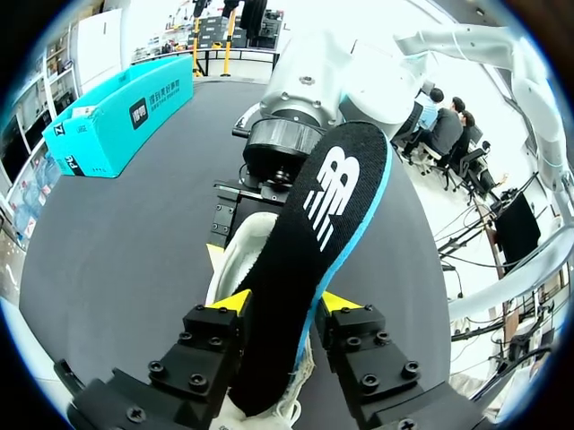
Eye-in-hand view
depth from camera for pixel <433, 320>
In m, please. 0.227 m
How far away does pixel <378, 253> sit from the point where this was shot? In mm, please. 284 mm
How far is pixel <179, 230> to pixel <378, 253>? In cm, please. 30.9 cm
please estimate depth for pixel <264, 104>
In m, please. 0.189 m
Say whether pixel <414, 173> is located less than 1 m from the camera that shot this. no
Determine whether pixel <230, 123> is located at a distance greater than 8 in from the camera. yes
